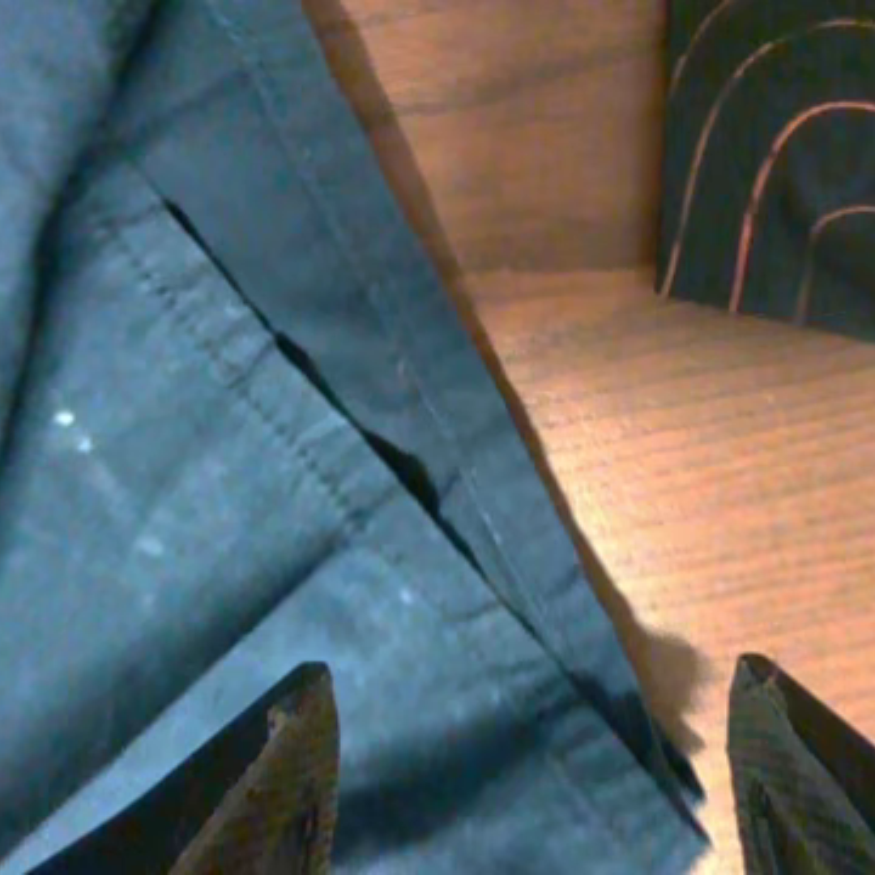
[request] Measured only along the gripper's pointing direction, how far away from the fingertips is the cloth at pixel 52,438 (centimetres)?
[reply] Still 7 cm.
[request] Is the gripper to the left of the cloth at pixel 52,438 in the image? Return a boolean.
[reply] False
